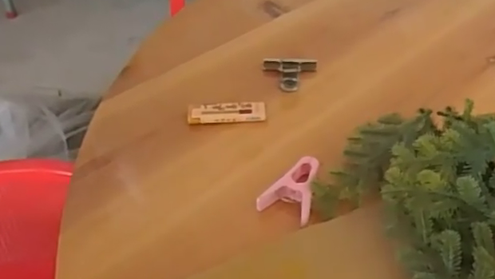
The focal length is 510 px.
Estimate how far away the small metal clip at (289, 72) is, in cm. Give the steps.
Endpoints: (262, 66), (316, 67)
Actual span ≈ 6.2 cm
Apparent span = √((316 - 262)² + (67 - 66)²) = 54 px
Depth = focal length × actual span / apparent span = 510 × 6.2 / 54 = 58.6 cm
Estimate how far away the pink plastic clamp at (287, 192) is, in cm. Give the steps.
Endpoints: (256, 209), (317, 159)
Actual span ≈ 6.9 cm
Apparent span = √((317 - 256)² + (209 - 159)²) = 79 px
Depth = focal length × actual span / apparent span = 510 × 6.9 / 79 = 44.5 cm
